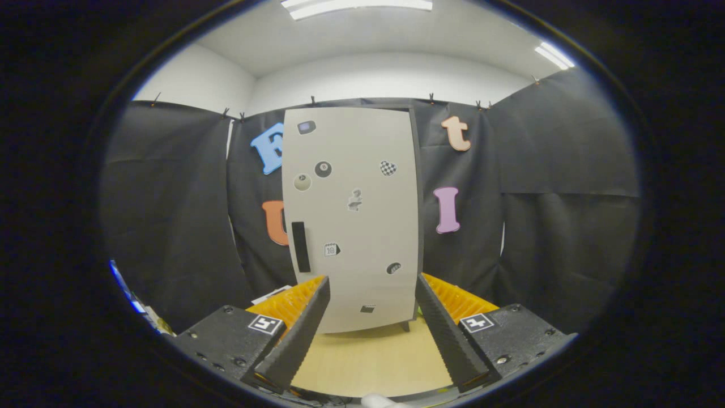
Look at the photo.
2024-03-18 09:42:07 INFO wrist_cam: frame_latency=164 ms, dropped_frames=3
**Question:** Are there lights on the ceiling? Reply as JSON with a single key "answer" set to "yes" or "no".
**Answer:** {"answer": "yes"}

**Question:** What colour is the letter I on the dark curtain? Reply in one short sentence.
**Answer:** The letter I is purple.

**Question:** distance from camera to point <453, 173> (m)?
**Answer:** 1.002

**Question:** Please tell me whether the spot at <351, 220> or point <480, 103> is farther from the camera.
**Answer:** point <480, 103>

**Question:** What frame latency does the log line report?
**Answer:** 164 ms

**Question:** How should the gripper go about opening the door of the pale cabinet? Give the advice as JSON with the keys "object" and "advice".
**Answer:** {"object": "cabinet door", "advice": "Take hold at the dark handle strip on the left side and pull slowly, leaving room for the door to swing and taking care not to tip the cabinet."}

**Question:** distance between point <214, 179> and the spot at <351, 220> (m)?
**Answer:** 1.064

